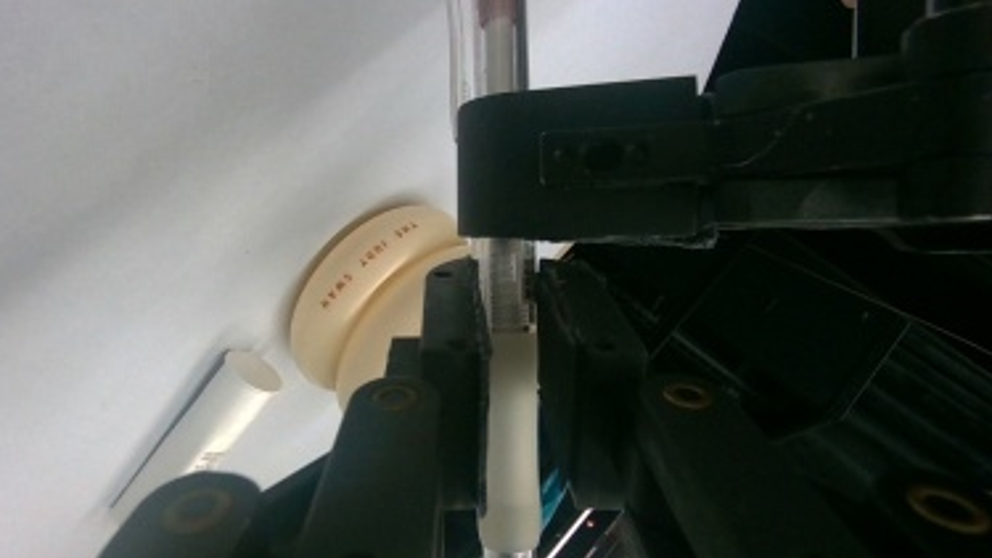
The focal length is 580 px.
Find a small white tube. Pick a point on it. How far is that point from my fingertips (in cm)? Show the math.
Where the fingertips would meet: pixel (499, 307), depth ≈ 11.2 cm
Small white tube: pixel (205, 435), depth ≈ 23.3 cm
Forward = object depth - fingertip depth = 23.3 - 11.2 = 12.1 cm
Right of the fingertips ≈ -11.0 cm
Down from the fingertips ≈ 5.9 cm
Distance = sqrt(forward^2 + right^2 + down^2) = sqrt(12.1^2 + (-11.0)^2 + 5.9^2) = 17.4 cm
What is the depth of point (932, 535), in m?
0.051
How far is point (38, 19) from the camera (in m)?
0.118
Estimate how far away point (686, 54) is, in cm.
44.4
